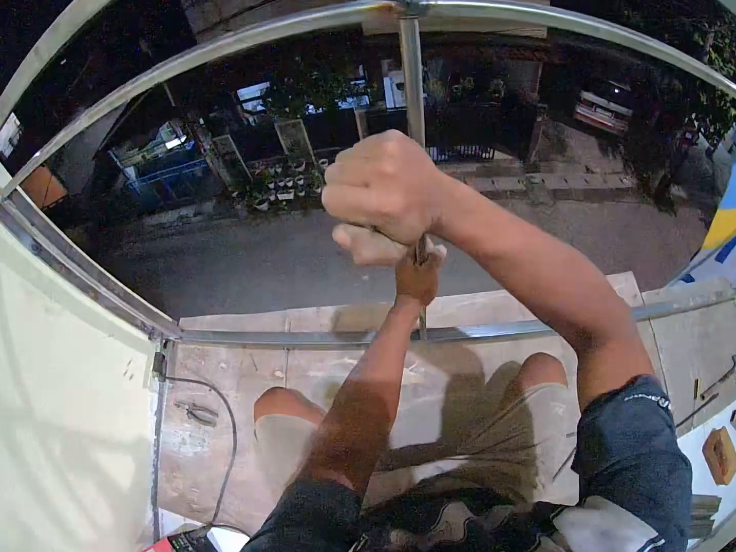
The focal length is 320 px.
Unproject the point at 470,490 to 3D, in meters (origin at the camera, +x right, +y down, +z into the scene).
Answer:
(0.172, 0.373, 0.432)

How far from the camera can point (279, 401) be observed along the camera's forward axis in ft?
2.097

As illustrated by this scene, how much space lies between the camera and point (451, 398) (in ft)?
2.460

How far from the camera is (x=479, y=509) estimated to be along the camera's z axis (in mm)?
418

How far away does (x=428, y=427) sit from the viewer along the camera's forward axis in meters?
0.753

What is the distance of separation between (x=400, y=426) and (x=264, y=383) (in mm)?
437

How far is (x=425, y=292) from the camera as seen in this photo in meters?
0.466

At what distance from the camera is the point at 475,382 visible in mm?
756

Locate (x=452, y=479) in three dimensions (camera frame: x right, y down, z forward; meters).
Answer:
(0.142, 0.355, 0.453)

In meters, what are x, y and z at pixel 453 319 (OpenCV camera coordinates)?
(0.229, 0.118, 0.825)

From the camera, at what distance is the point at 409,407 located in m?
0.797

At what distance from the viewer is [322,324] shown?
97.6 centimetres

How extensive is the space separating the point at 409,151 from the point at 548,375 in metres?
0.606

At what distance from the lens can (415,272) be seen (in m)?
0.464
